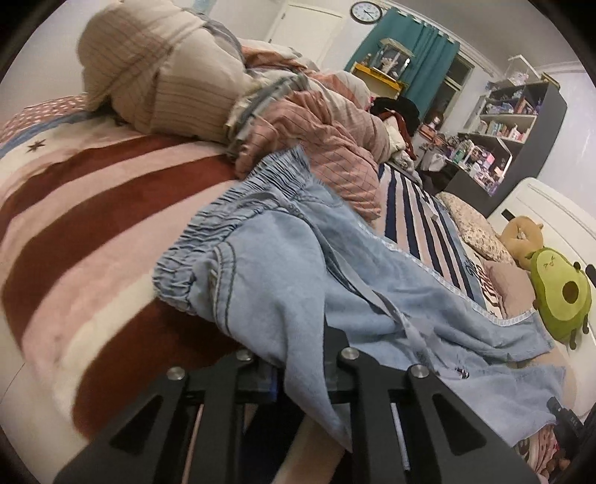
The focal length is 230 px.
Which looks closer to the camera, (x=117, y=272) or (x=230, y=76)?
(x=117, y=272)

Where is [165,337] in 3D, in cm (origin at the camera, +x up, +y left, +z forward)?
(-6.0, 9.1, 13.2)

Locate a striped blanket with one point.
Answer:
(67, 231)

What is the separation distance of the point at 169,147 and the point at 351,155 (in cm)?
32.1

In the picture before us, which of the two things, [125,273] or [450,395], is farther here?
[125,273]

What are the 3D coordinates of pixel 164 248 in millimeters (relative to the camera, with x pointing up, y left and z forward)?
(2, 120, 184)

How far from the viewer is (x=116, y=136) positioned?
10.61 inches

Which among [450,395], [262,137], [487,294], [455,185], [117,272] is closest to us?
[450,395]

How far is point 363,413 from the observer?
50mm

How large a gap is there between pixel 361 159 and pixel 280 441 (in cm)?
45.0

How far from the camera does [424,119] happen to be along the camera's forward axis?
2.26 m

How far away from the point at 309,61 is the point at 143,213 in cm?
73.2

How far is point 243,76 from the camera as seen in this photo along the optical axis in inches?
12.60

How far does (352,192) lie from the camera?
1.311ft

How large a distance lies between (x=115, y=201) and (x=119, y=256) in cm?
8.2

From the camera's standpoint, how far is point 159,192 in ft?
0.75

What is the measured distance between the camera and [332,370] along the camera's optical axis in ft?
0.24

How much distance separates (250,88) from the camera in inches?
12.95
